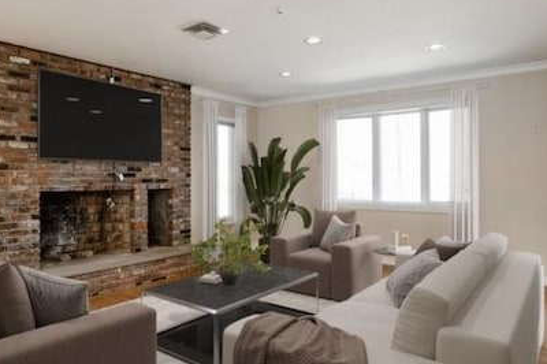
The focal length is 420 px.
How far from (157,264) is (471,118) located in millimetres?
4108

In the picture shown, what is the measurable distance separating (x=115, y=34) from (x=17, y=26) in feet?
2.60

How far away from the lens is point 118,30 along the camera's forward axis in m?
3.49

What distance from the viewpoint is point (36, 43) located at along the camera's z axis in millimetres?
3762

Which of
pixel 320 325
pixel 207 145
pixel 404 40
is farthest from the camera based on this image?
pixel 207 145

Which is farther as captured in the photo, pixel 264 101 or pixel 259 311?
pixel 264 101

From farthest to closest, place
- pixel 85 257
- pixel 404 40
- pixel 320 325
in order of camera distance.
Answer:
pixel 85 257 → pixel 404 40 → pixel 320 325

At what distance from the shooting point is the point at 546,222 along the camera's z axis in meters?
4.96

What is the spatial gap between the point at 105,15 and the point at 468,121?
13.8ft

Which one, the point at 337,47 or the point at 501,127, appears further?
the point at 501,127

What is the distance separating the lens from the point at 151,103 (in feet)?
16.8

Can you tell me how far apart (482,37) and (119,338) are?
12.7 feet

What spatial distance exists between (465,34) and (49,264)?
4616 millimetres

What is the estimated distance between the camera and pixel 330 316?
8.15 feet

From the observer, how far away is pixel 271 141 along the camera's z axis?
254 inches

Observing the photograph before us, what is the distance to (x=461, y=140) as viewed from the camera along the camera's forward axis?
527 cm

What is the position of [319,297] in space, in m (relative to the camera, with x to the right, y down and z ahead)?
(0.44, 1.15, 4.29)

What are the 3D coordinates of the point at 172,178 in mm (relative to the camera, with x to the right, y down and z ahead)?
(-1348, -46, 5499)

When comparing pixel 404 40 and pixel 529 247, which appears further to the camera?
pixel 529 247

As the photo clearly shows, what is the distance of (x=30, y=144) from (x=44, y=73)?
2.38 feet

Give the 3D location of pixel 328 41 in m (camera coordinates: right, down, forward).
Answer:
(0.50, -1.30, 3.96)

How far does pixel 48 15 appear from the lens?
310 centimetres

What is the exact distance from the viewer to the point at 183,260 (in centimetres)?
529
